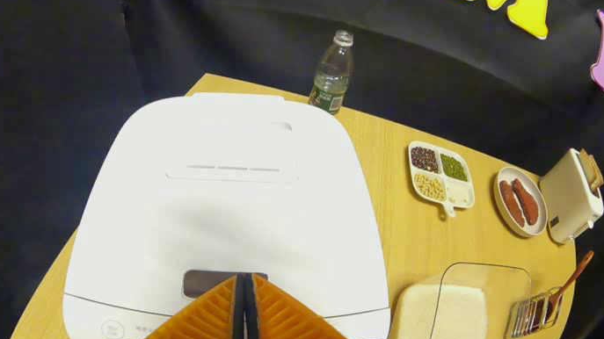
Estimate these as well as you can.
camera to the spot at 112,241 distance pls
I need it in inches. 6.0 in
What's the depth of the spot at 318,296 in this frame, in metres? 0.162 m
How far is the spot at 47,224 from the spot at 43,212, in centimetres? 6.1 cm
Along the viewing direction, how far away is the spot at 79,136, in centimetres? 55.1 cm
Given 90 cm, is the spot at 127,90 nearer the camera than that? Yes
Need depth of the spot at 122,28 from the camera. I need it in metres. 0.487 m
